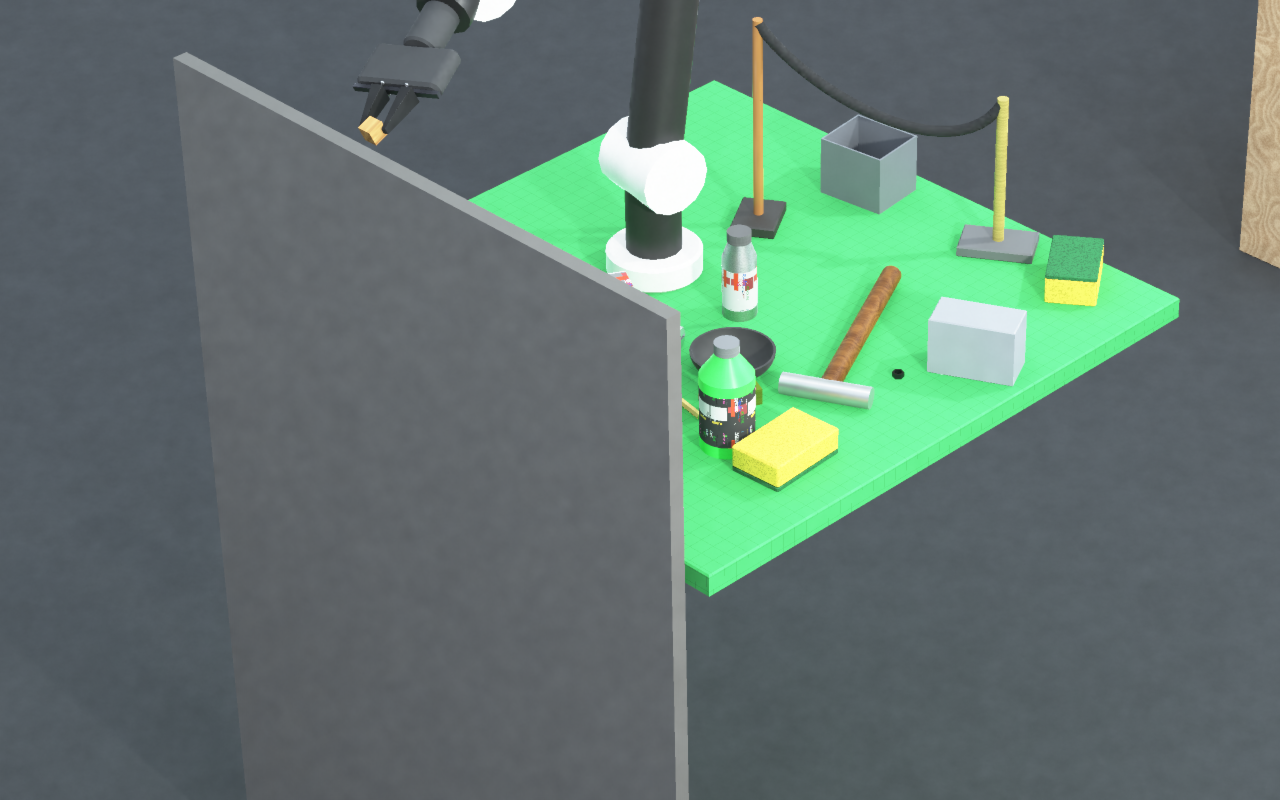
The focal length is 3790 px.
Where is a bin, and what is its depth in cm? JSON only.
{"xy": [868, 164], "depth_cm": 478.8}
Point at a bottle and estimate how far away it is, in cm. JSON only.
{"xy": [739, 275], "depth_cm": 457.1}
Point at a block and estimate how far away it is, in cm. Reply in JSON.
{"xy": [976, 341], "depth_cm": 445.7}
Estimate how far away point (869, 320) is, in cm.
456.3
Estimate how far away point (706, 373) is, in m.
4.32
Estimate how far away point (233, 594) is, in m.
4.84
